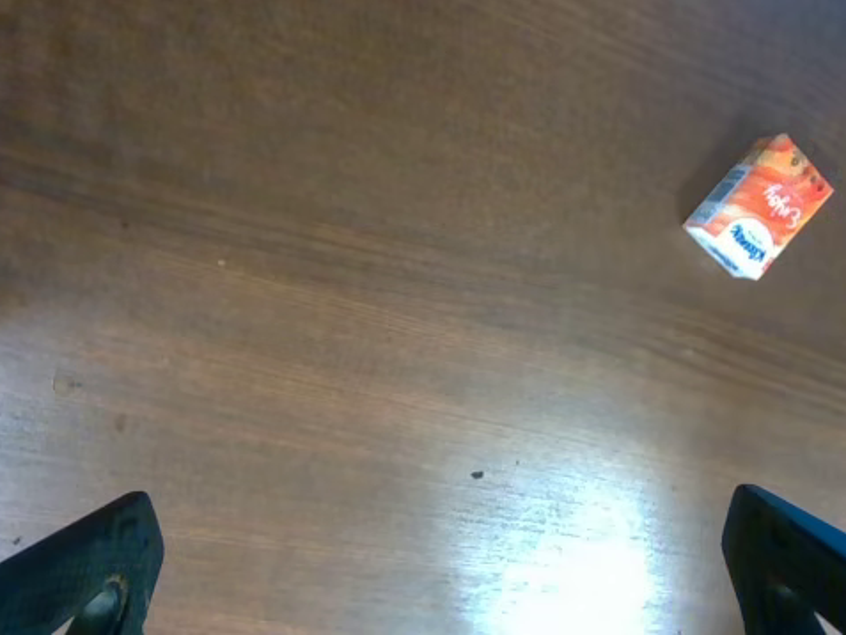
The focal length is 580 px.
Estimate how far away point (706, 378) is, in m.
0.399
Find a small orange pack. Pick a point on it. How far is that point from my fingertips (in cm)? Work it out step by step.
Where the fingertips would meet: at (441, 520), depth ≈ 9.5 cm
Small orange pack: at (761, 203), depth ≈ 34.6 cm
Ahead = object depth - fingertip depth = 34.6 - 9.5 = 25.1 cm
Right of the fingertips ≈ 19.1 cm
Down from the fingertips ≈ -10.3 cm
Total distance = sqrt(ahead^2 + right^2 + down^2) = sqrt(25.1^2 + 19.1^2 + (-10.3)^2) = 33.2 cm
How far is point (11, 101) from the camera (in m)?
0.281
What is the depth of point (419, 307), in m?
0.346
